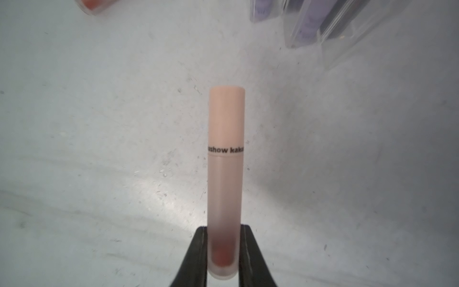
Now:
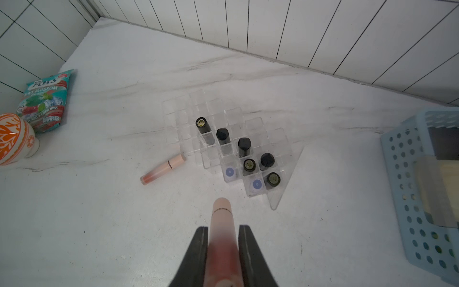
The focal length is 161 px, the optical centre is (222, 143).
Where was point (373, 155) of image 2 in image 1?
out of view
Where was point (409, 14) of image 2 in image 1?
out of view
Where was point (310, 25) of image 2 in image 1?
out of view
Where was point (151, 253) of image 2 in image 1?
[104, 133]
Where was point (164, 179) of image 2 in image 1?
[124, 9]
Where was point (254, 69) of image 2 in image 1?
out of view
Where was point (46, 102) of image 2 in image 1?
out of view
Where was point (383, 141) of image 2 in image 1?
out of view
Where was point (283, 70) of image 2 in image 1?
out of view
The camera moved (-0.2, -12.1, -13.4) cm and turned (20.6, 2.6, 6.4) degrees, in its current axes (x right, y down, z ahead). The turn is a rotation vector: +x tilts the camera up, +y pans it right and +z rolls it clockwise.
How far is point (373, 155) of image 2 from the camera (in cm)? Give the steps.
In image 1: out of view, so can't triangulate
Depth ~ 29.3 cm
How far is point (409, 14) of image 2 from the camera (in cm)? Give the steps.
In image 1: out of view, so can't triangulate
Depth ~ 24.1 cm
